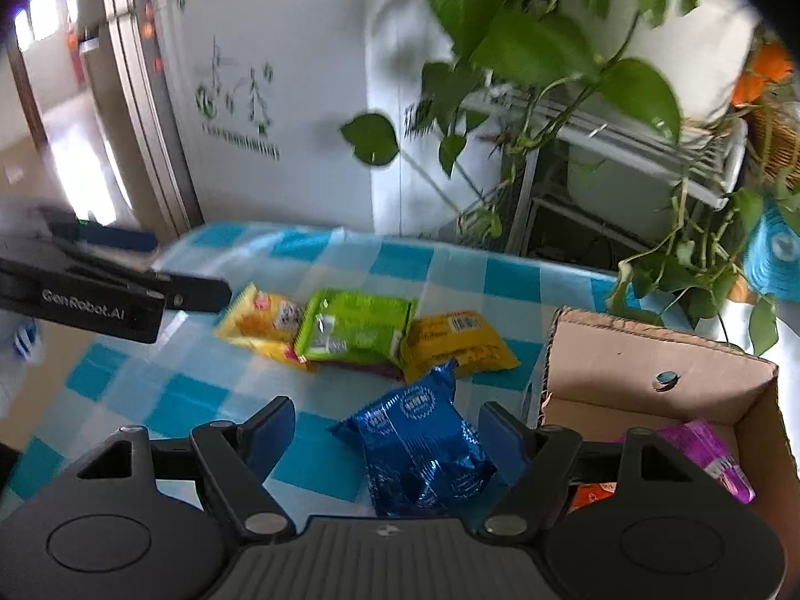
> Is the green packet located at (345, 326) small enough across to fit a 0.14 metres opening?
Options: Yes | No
Yes
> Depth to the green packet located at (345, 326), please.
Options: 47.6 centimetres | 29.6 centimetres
29.6 centimetres
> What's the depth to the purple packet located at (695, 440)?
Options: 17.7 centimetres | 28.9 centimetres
17.7 centimetres
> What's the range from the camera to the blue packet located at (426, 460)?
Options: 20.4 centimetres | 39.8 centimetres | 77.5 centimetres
20.4 centimetres
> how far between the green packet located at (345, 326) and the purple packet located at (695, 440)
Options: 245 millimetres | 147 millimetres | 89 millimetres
245 millimetres
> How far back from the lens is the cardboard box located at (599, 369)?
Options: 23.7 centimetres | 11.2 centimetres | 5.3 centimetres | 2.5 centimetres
23.7 centimetres
